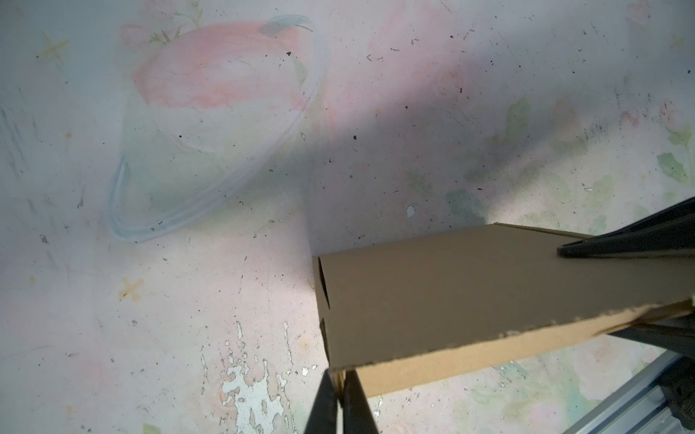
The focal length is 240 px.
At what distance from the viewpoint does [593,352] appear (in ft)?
0.976

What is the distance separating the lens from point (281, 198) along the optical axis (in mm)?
252

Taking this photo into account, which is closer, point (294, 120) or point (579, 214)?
point (294, 120)

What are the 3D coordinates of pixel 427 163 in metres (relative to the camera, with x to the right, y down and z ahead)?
(0.100, -0.077, 0.272)

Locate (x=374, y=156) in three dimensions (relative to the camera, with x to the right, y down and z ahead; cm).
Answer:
(3.9, -8.1, 26.5)

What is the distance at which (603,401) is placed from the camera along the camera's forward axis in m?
0.299

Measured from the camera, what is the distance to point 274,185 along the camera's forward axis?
0.824ft

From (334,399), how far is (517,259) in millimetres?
153

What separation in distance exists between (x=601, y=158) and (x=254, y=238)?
42.4 centimetres

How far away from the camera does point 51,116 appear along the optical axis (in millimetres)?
227

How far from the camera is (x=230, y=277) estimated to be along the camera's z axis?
0.245 m

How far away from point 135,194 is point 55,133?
8.6 cm

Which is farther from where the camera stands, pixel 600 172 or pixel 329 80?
pixel 600 172

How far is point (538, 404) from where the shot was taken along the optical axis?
28.7cm

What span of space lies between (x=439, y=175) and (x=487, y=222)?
76 millimetres

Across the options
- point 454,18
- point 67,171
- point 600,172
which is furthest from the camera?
point 600,172

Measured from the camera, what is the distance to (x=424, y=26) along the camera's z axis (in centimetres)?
27.4
